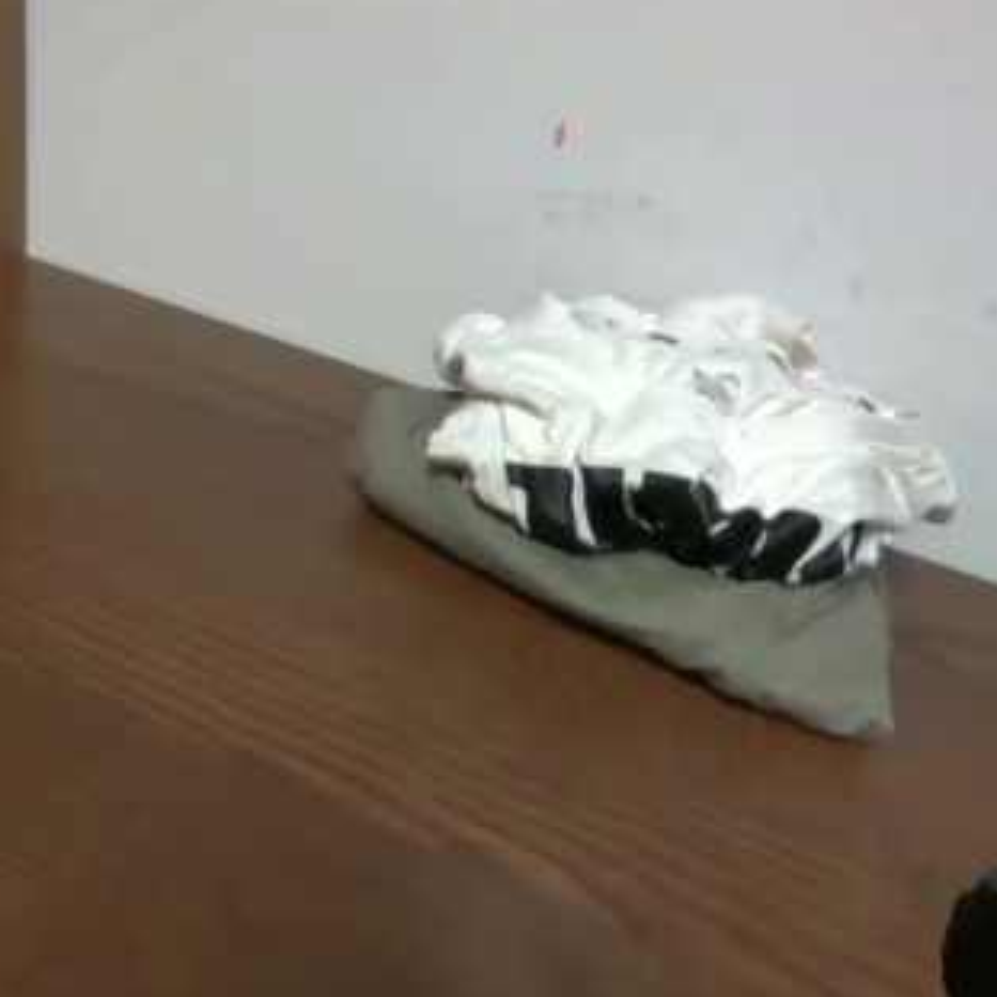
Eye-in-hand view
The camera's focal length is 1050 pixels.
Find the depth of the garment @ x=655, y=431. [inches]

17.2

Find the depth of the olive-grey cloth @ x=783, y=642. [inches]

16.9

how long the garment @ x=655, y=431 in real life
[inches]

8.9

